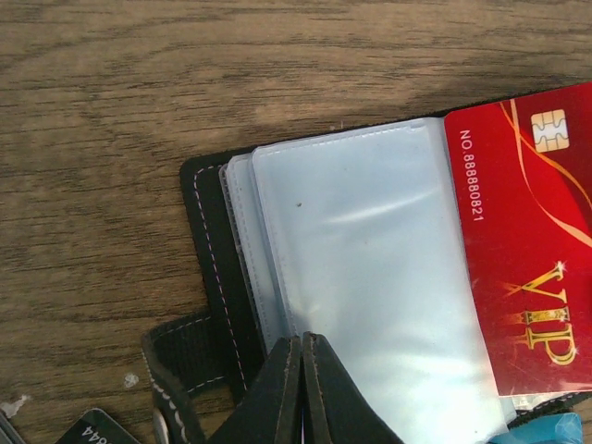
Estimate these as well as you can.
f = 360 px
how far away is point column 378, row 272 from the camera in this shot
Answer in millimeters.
102 mm
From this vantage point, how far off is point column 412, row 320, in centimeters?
10 cm
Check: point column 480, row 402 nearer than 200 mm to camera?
Yes
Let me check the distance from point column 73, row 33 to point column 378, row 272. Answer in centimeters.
11 cm
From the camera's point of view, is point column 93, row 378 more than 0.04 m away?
Yes
